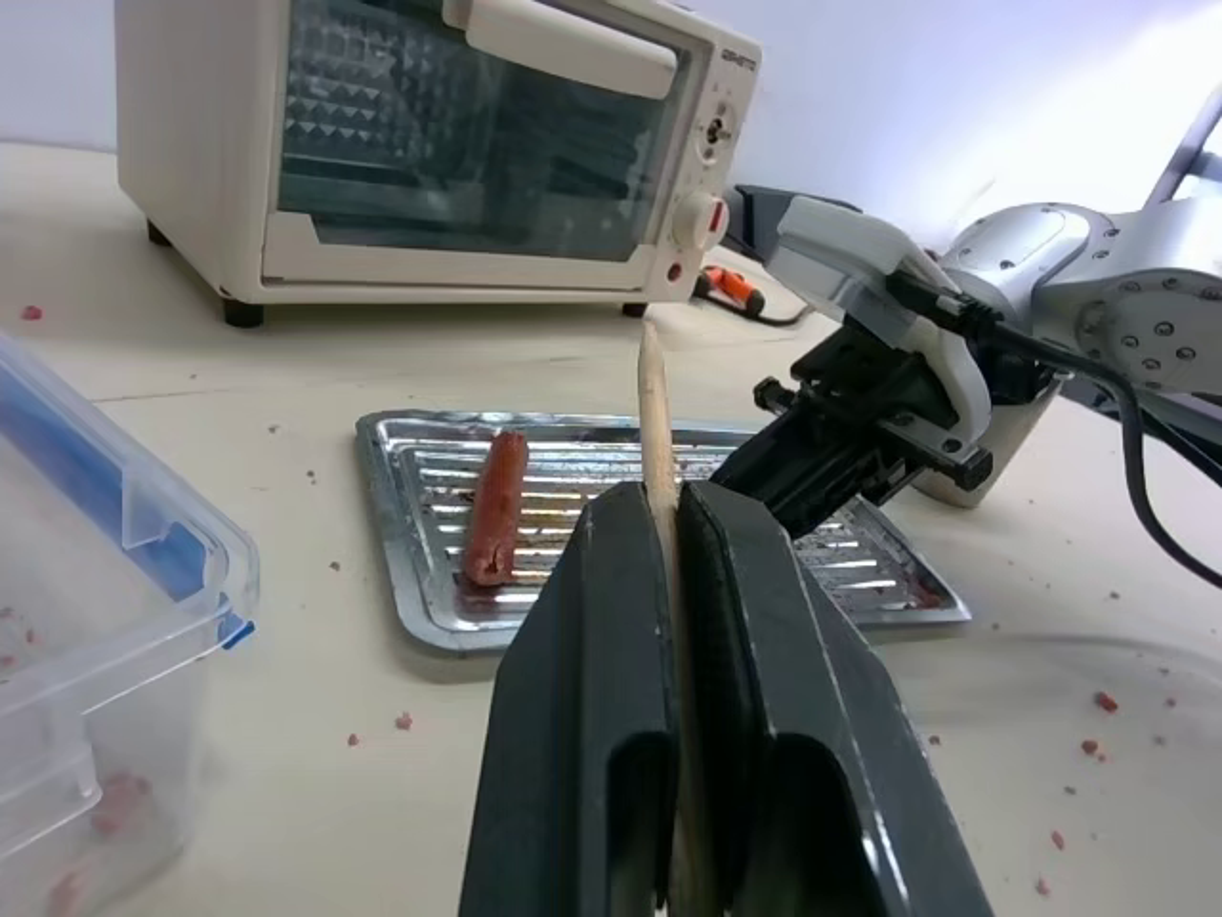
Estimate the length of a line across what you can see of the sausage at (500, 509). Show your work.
Actual span ≈ 1.6 cm
Edge pixels: (475, 506), (520, 512)
Apparent span = sqrt((520 - 475)^2 + (512 - 506)^2) = 45 px
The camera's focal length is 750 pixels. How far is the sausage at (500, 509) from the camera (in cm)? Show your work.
Distance = focal length * actual span / apparent span = 750 * 1.6 / 45 = 26.7 cm
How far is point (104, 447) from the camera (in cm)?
16.3
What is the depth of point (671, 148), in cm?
49.1
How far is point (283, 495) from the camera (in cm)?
26.2
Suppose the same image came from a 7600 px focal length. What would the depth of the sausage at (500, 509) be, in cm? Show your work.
Distance = focal length * actual span / apparent span = 7600 * 1.6 / 45 = 270.2 cm
